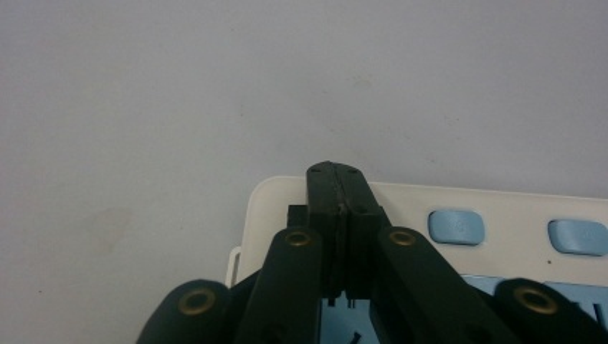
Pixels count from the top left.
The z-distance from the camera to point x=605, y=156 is 0.148 metres.
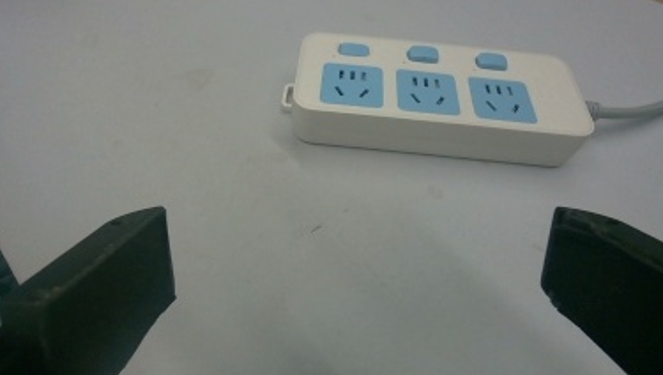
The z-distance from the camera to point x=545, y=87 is 0.226 metres.
